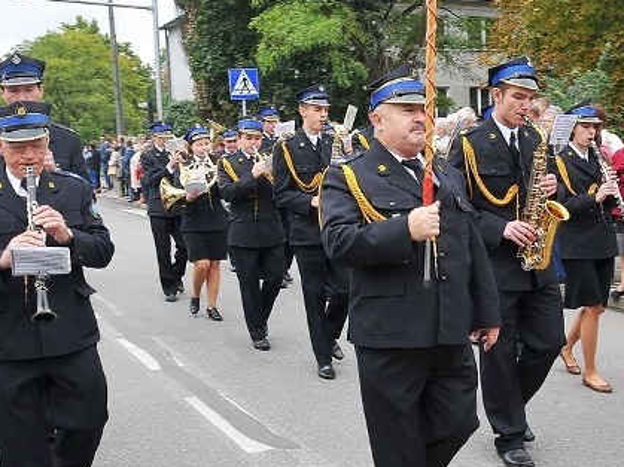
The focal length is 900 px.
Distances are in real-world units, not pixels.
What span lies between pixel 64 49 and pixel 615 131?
57.6 metres

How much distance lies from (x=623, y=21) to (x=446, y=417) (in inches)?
448

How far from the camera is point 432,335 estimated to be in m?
3.87

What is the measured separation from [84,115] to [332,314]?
56.8 m

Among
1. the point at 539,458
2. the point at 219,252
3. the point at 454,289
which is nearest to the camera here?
the point at 454,289

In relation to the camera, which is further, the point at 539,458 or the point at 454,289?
the point at 539,458

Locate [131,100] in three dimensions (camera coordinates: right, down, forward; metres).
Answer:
(-13.71, -10.20, 70.59)

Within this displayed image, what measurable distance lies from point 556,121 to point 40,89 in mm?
3760

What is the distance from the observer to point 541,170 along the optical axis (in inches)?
213

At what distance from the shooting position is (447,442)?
4083 millimetres

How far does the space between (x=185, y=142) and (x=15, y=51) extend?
21.1ft

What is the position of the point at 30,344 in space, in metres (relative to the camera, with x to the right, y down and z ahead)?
(-1.27, 0.50, 4.22)

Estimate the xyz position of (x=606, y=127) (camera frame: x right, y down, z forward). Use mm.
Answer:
(4771, -1725, 14327)

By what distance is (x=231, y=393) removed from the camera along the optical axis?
7.12m

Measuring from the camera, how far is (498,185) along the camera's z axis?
17.8 feet

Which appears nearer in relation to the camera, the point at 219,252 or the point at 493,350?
the point at 493,350

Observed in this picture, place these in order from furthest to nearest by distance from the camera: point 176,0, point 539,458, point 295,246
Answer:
point 176,0 → point 295,246 → point 539,458

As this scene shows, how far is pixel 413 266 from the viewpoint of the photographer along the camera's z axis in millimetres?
3947

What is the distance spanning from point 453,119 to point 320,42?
14.2 meters

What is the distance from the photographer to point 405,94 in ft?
13.1

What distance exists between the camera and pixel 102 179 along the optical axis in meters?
37.7

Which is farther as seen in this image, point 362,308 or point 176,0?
point 176,0

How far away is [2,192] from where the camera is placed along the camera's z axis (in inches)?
173
